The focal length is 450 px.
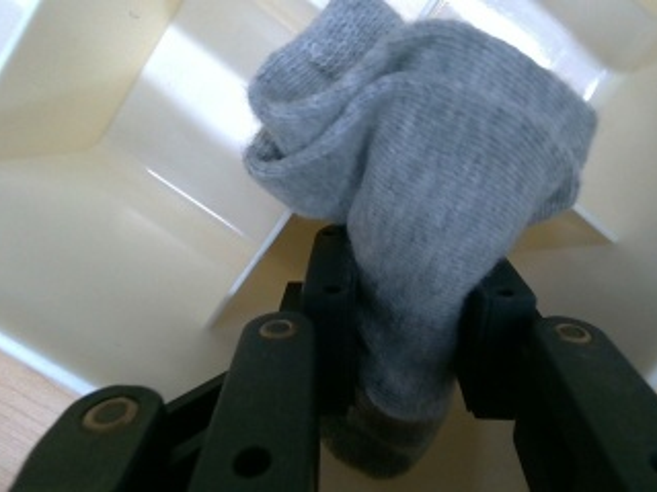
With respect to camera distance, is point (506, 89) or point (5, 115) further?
point (5, 115)

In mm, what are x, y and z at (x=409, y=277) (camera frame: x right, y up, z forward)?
(14, -6, 78)

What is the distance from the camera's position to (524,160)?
0.210ft

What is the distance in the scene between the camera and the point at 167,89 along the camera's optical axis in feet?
0.426

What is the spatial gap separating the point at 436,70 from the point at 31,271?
7.4 cm

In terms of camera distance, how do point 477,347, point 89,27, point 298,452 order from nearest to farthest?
point 298,452 → point 477,347 → point 89,27

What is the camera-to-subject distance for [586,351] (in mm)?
62

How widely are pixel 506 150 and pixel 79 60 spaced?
0.093 m

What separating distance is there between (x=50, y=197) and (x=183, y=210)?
38 millimetres

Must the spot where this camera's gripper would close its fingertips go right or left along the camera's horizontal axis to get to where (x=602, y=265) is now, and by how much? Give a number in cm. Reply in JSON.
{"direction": "right", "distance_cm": 3.8}

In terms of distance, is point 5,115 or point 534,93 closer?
point 534,93

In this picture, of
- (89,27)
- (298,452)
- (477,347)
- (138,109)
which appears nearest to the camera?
(298,452)

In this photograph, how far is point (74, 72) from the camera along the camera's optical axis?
104 mm

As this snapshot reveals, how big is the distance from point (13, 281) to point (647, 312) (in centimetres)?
10.3

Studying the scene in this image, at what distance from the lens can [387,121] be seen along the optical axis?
0.070 m

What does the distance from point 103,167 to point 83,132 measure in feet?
0.035

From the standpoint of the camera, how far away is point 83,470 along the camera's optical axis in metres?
0.050

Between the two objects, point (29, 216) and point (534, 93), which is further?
point (29, 216)

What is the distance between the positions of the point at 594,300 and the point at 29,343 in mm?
96

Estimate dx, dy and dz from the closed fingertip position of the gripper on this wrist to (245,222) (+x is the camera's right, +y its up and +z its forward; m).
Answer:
(-0.042, 0.014, 0.027)

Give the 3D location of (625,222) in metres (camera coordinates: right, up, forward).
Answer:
(0.061, 0.005, 0.087)

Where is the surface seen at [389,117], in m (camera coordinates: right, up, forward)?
(0.010, 0.020, 0.069)

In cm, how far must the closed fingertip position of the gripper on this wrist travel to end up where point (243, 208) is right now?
5.3

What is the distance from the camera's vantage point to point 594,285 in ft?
0.281

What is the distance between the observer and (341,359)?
0.252 feet

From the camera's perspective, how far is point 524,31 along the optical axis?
4.79 inches

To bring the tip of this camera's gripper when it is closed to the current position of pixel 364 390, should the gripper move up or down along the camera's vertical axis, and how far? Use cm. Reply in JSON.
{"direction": "down", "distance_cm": 2.1}
